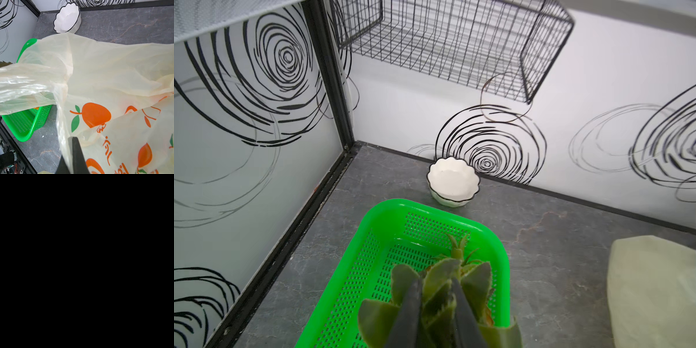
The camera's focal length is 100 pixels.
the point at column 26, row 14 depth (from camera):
0.569 m
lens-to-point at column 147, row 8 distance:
0.354 m
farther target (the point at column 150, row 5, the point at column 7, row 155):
The point at column 7, row 155
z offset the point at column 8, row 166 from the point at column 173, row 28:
0.091 m
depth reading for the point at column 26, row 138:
0.330 m
